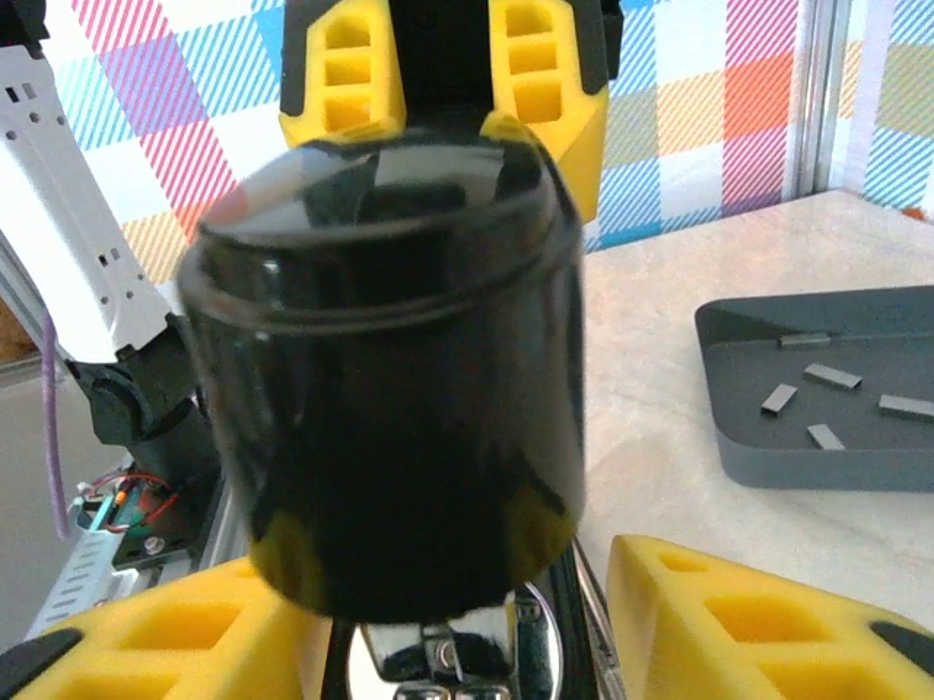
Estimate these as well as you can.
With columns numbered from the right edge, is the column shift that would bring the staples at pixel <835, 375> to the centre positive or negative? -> Positive.
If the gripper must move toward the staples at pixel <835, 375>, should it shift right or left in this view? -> Right.
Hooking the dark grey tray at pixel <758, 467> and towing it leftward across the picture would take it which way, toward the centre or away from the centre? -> Toward the centre.
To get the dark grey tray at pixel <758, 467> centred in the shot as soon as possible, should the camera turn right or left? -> Right.
